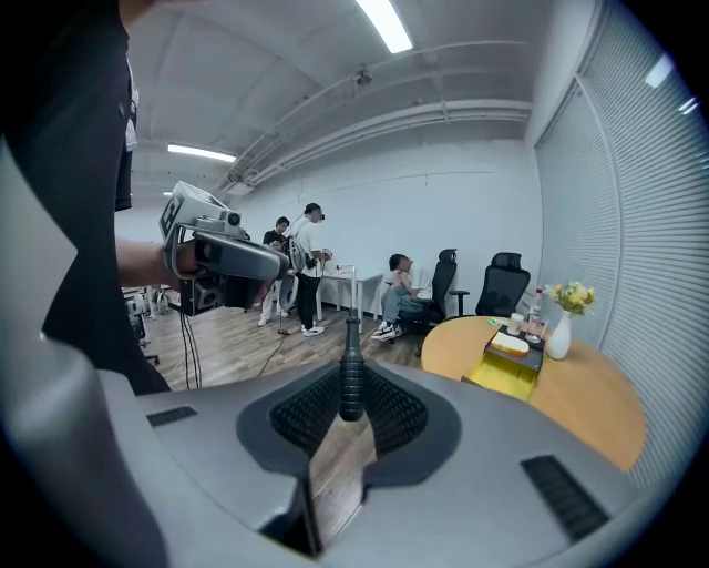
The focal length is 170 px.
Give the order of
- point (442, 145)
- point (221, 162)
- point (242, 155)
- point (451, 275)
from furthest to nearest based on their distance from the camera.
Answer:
point (221, 162)
point (242, 155)
point (442, 145)
point (451, 275)

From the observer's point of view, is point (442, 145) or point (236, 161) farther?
point (236, 161)

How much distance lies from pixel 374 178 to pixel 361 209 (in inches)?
20.69

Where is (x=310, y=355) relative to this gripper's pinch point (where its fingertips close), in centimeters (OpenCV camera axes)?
(-48.0, 75.0, 157.6)

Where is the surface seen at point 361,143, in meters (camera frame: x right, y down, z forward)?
(0.095, -2.296, 2.344)

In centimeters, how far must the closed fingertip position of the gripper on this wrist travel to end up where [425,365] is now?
53.7

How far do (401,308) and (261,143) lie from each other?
4168 millimetres

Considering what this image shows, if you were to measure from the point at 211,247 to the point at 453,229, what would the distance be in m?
2.307

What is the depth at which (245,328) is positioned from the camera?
214.4cm

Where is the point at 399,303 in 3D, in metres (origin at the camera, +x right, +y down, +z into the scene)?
(0.469, 0.243, 1.768)

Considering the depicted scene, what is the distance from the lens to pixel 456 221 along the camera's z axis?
1.847 m

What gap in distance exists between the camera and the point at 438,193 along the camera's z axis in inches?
75.34

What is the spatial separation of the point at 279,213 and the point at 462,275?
382.2cm

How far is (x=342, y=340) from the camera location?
6.694 feet

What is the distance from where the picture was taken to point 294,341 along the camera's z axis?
1.951m

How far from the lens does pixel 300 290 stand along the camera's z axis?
2085 millimetres

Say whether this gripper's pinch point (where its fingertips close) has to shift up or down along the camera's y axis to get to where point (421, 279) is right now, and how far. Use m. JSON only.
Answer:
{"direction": "up", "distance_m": 0.075}

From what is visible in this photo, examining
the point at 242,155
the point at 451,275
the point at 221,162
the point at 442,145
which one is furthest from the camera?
the point at 221,162

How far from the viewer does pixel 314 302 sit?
7.058ft

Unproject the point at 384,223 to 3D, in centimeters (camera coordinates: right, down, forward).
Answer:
(42.2, -83.6, 234.9)

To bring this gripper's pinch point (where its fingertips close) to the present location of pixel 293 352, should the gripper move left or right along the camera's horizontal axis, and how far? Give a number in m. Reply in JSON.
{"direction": "left", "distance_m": 0.696}

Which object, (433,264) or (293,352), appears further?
(433,264)

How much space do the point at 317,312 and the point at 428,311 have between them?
5.399ft

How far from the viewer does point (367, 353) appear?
69.48 inches

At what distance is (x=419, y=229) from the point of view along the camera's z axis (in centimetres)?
210.9

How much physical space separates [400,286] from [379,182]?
5.327 ft
